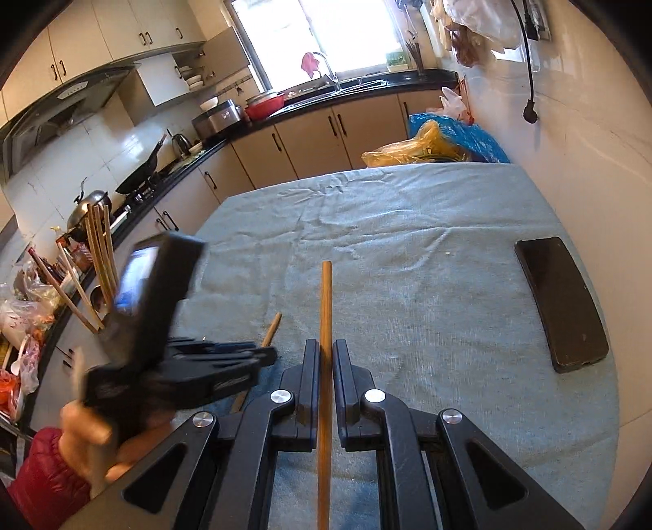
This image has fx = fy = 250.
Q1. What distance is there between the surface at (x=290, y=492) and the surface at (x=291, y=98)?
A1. around 211.4 cm

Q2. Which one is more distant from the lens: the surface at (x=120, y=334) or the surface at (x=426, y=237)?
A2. the surface at (x=426, y=237)

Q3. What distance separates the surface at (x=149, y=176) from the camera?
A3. around 107.6 cm

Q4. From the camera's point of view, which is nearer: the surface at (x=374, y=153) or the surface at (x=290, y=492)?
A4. the surface at (x=290, y=492)

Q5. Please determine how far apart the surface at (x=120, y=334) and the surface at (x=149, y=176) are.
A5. around 143.5 cm

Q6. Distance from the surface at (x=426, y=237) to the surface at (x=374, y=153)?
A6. around 57.0 cm

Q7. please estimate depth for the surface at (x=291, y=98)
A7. around 154.3 cm

